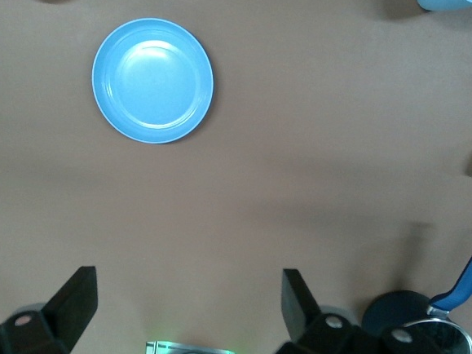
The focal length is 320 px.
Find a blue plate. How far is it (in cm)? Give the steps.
Position in the image: (152, 74)
Endpoints: (124, 25), (180, 137)
Size in the image = √((180 − 124)² + (137 − 25)²) = 125 px
Physical size ≈ 19.8 cm
Distance = focal length × physical size / size in the image = 320 × 19.8 / 125 = 50.7 cm
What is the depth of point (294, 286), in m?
0.129
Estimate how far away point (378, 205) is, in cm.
56.9
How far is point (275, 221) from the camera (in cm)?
58.5
